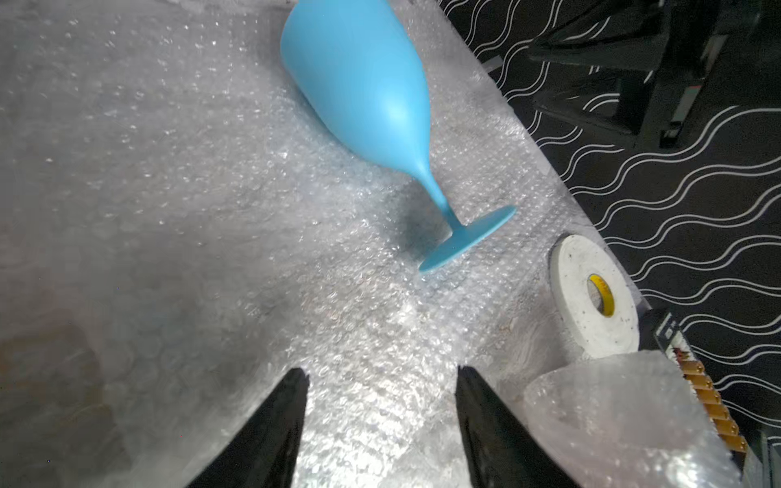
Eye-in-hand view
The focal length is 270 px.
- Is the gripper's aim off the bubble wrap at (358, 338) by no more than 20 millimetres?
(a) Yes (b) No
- (b)
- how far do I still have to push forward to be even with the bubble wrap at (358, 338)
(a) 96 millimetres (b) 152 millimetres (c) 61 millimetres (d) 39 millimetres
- (c)
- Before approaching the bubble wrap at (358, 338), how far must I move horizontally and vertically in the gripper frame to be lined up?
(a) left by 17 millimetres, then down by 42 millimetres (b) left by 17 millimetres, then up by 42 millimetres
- (a)
